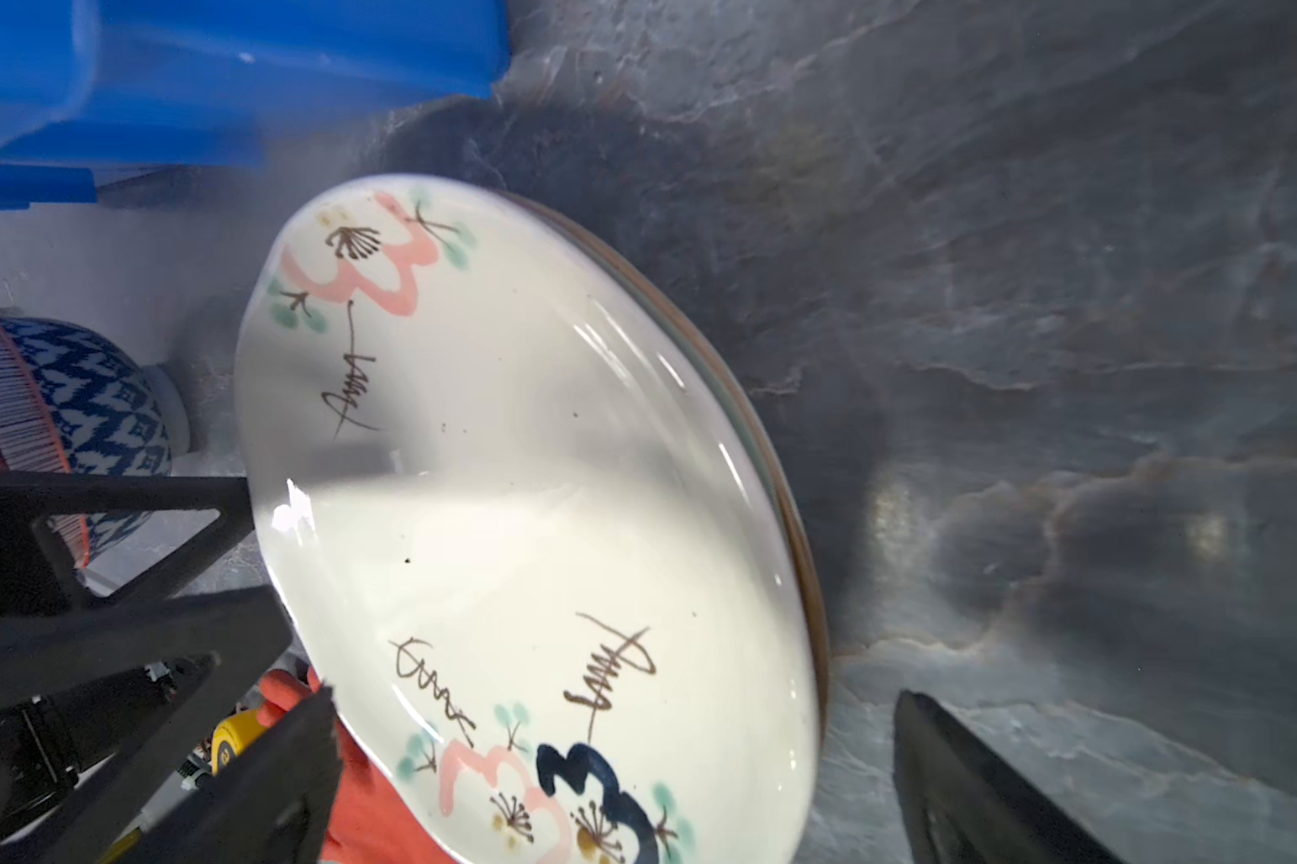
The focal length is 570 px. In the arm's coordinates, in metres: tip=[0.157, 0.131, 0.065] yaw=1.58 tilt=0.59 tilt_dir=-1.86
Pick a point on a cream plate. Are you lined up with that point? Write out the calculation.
Cream plate: at (524, 539)
Going straight down, the gripper lands at: (694, 613)
Error right in the image ~ -0.053 m
Error up in the image ~ -0.003 m
Image right, in the arm's axes = (cos(yaw), sin(yaw)) = (cos(1.58), sin(1.58)) = (-0.009, 1.000)
Image up, in the arm's axes = (-sin(yaw), cos(yaw)) = (-1.000, -0.009)
Move = error right * image right + error up * image up = -0.053 * (-0.009, 1.000) + (-0.003) * (-1.000, -0.009) = (0.003, -0.053) m
Target = tip + move = (0.157, 0.131) + (0.003, -0.053) = (0.160, 0.078) m
Length of the move = sqrt(0.003**2 + (-0.053)**2) = 0.053 m
Lined up (within 0.02 m)? 0.053 >= 0.02, so no
